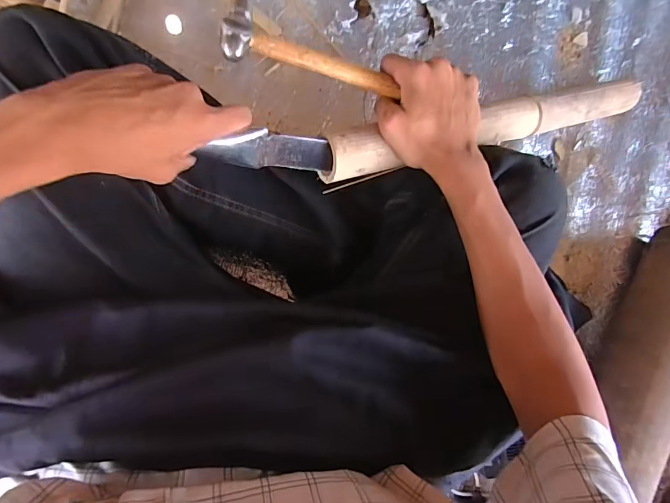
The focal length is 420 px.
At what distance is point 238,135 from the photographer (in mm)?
372

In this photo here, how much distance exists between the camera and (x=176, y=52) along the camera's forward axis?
1.931 feet

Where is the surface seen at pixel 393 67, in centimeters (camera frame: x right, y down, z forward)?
(5.7, -18.0, 40.6)

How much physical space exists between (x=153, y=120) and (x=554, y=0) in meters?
0.66

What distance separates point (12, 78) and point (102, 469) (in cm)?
34.0

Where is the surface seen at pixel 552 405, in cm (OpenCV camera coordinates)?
(19.2, 13.6, 36.7)

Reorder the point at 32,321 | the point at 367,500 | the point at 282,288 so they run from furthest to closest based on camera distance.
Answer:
1. the point at 282,288
2. the point at 32,321
3. the point at 367,500

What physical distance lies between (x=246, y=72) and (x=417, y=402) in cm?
49.7

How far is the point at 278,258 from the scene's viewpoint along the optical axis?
0.49 m

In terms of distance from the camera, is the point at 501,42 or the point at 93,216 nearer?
the point at 93,216

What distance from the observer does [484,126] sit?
48.3cm

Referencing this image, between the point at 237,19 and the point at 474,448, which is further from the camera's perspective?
the point at 474,448

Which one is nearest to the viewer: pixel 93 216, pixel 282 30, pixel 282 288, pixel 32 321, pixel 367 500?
pixel 367 500

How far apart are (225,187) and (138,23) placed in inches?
13.34

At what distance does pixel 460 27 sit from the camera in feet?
2.09

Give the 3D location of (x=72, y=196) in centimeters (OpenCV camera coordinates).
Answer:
(-23.6, -4.9, 37.3)

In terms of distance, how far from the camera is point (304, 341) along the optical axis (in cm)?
34.4

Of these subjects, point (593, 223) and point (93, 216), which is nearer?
point (93, 216)

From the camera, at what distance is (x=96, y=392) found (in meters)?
0.32

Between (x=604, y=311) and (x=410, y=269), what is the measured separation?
0.34 metres

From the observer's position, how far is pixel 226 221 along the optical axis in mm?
460

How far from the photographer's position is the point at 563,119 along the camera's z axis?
0.54 metres
